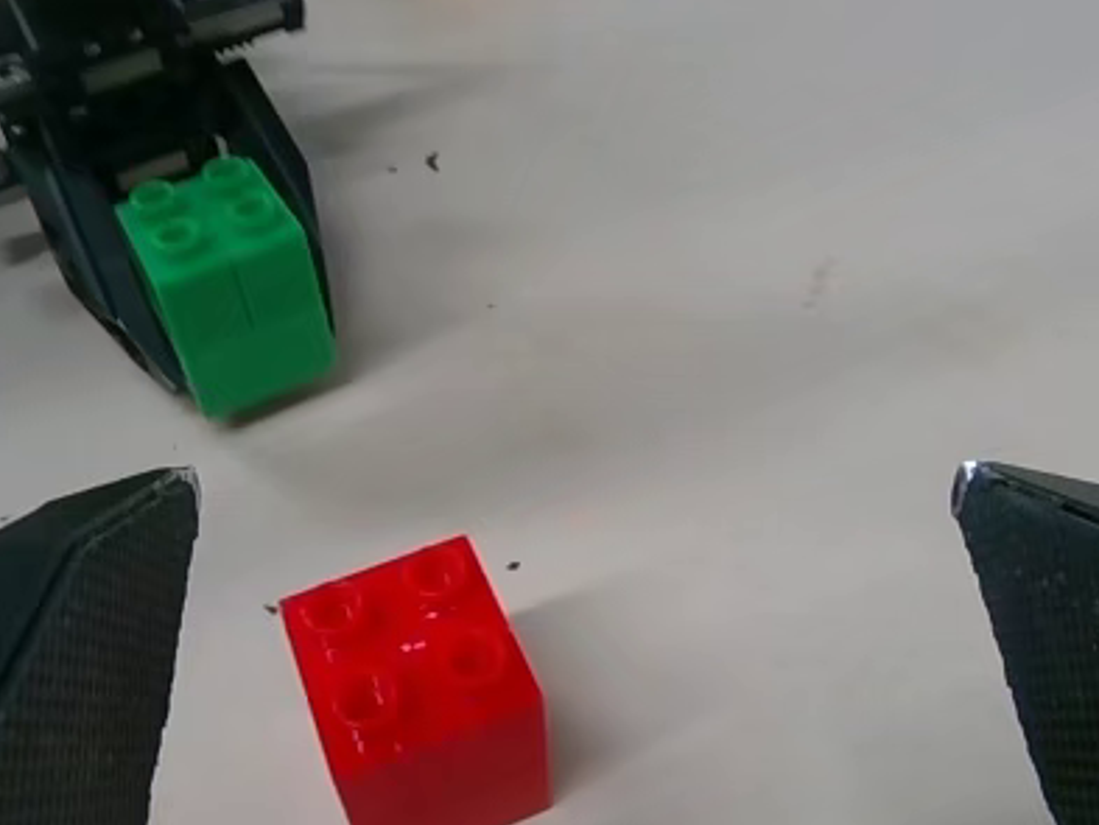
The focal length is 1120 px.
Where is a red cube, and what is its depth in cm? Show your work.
Position in the image: (423, 697)
Endpoints: (320, 742), (526, 663)
Span in pixels = √((526 − 320)² + (742 − 663)²) = 221 px
True span ≈ 2.9 cm
Depth = focal length × true span / span in pixels = 1120 × 2.9 / 221 = 14.7 cm
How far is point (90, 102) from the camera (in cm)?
24.4
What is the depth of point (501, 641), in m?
0.152
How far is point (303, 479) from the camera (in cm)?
21.9
